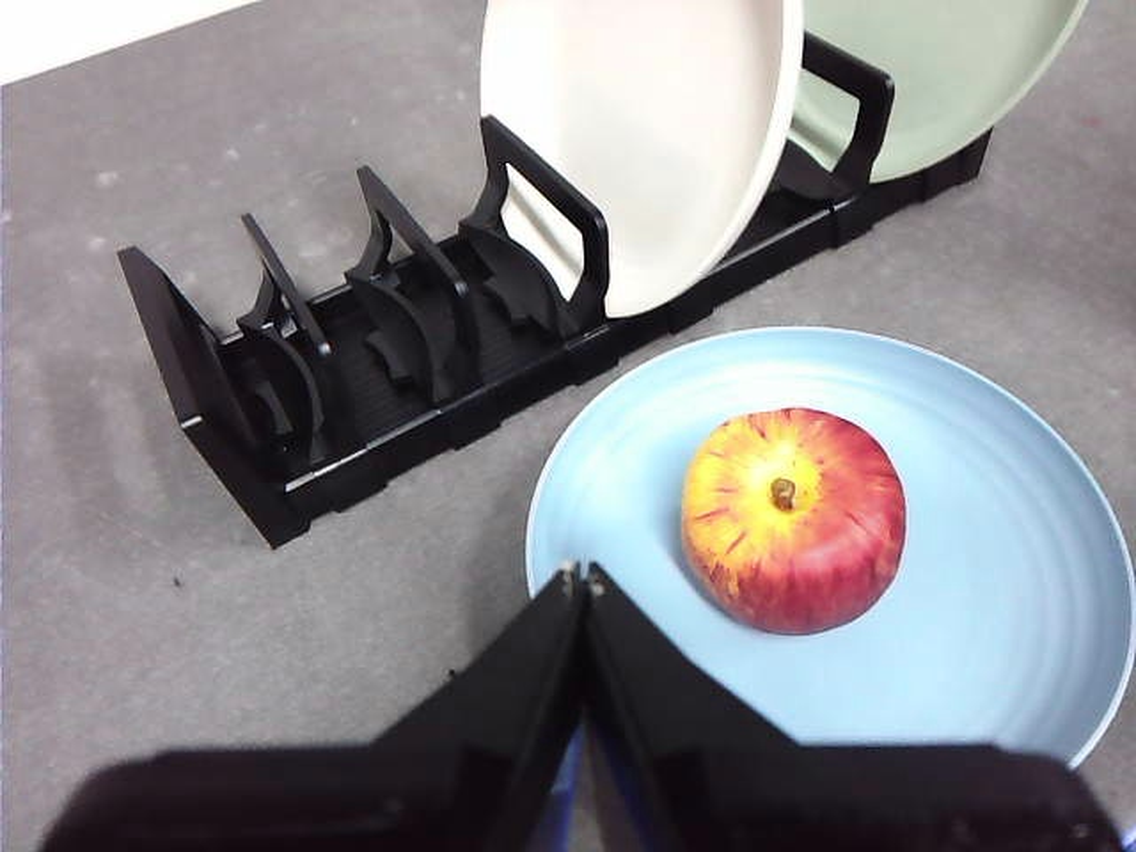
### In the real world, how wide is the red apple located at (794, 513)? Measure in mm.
Probably around 67mm.

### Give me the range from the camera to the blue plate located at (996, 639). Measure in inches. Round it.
Roughly 11in from the viewpoint.

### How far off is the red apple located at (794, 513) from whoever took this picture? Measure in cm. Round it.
Close to 24cm.

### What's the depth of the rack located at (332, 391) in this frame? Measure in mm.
306mm from the camera.

